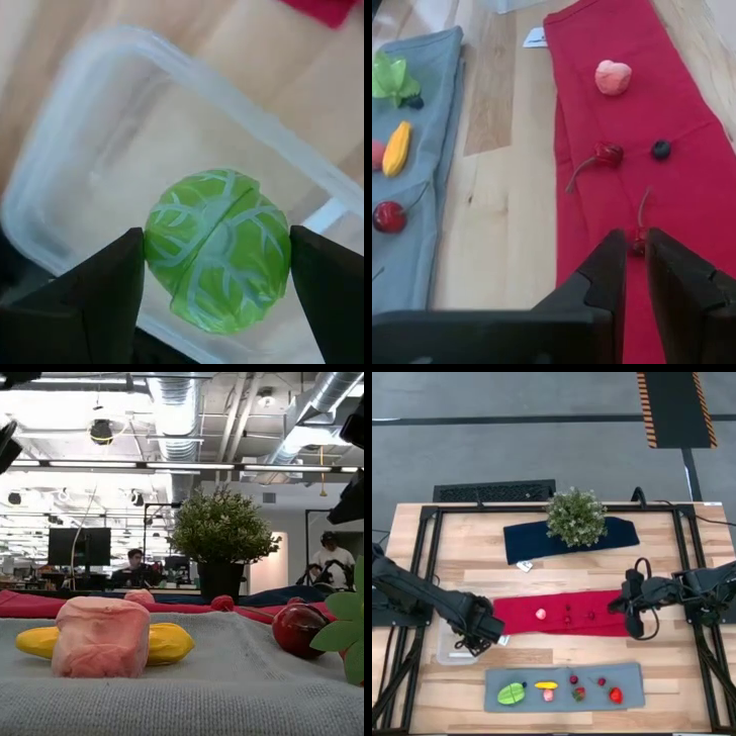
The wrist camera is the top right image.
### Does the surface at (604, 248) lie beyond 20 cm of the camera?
No

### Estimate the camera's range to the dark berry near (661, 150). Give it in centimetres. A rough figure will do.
24 cm

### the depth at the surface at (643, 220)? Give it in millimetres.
215 mm

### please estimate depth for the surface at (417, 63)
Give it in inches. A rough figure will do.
16 in

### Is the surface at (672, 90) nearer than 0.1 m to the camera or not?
No

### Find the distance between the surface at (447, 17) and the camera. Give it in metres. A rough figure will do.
0.48 m

